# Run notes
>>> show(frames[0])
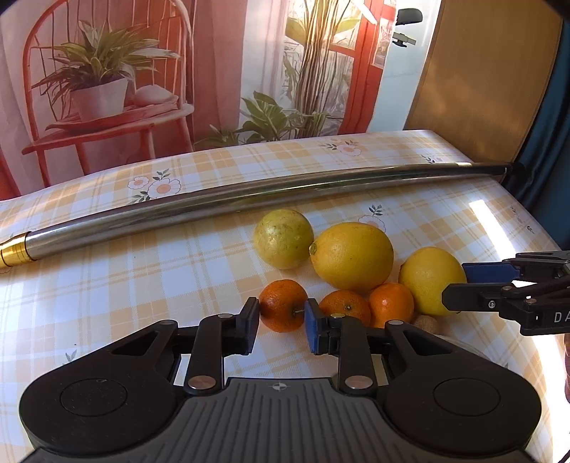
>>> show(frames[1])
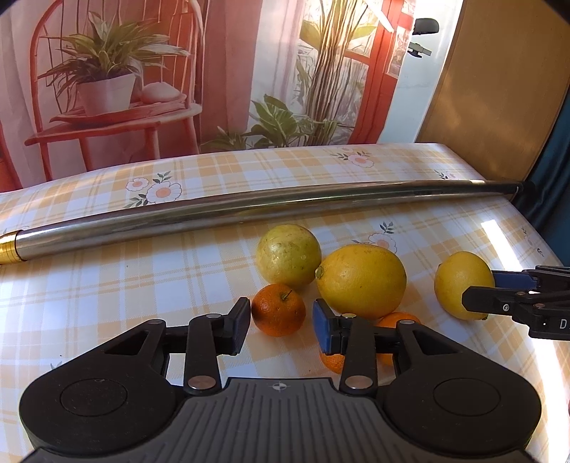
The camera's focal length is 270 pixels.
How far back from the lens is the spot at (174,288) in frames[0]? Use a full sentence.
The distance from the camera to the spot at (174,288) in frames[0] is 19.3cm.
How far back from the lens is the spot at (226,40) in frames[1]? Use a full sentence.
The estimated depth of the spot at (226,40) in frames[1] from the camera is 42.9cm.
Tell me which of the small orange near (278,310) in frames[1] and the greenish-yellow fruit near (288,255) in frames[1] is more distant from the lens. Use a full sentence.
Of the small orange near (278,310) in frames[1] and the greenish-yellow fruit near (288,255) in frames[1], the camera is farther from the greenish-yellow fruit.
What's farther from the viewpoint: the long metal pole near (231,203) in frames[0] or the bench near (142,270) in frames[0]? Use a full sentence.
Comparing the bench near (142,270) in frames[0] and the long metal pole near (231,203) in frames[0], the more distant object is the long metal pole.
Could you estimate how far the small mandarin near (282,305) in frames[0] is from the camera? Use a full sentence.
The small mandarin near (282,305) in frames[0] has a depth from the camera of 14.6cm.
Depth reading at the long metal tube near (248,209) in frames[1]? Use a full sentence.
The distance between the lens and the long metal tube near (248,209) in frames[1] is 22.6cm.
